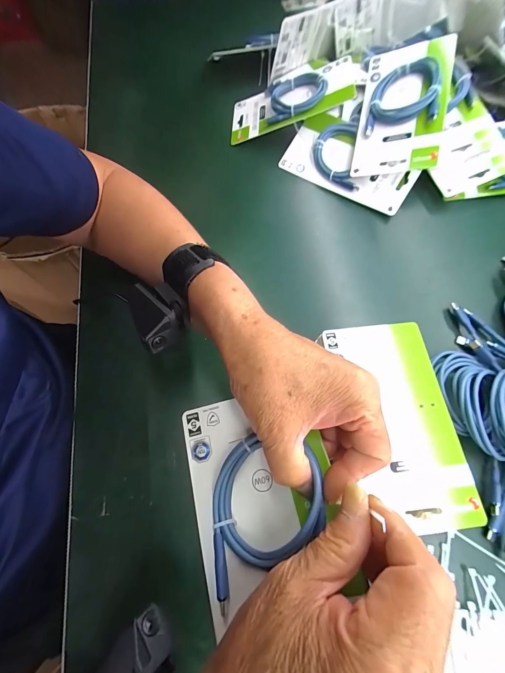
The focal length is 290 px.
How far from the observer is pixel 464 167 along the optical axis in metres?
0.38

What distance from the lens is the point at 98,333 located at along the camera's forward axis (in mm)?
312

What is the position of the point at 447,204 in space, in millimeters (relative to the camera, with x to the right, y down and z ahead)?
(271, -183, 399)

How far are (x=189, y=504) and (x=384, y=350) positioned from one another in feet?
0.77

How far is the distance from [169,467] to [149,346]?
127 mm

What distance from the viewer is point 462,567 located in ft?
0.79

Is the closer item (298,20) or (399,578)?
(399,578)

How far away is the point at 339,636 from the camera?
114 millimetres

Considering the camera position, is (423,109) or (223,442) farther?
(423,109)

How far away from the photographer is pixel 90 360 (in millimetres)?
300

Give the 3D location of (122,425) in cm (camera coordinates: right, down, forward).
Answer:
(-12.8, 8.8, 28.3)

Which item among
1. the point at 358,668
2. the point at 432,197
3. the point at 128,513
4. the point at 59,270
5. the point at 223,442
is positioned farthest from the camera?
the point at 59,270

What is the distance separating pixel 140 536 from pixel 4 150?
31.8cm

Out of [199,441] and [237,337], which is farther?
[199,441]

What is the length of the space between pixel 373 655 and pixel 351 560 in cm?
3.8

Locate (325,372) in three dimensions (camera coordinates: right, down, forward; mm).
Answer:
(44, 22, 174)

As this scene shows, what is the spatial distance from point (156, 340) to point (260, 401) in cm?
9.4

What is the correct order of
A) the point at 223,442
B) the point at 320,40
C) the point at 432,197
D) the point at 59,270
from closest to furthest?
the point at 223,442
the point at 432,197
the point at 320,40
the point at 59,270

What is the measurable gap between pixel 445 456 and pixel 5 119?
0.43 metres

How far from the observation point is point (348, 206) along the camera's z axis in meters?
0.40

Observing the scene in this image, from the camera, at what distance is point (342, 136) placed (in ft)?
1.33

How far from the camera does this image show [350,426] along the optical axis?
0.17 meters

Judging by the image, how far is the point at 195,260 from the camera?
0.718ft
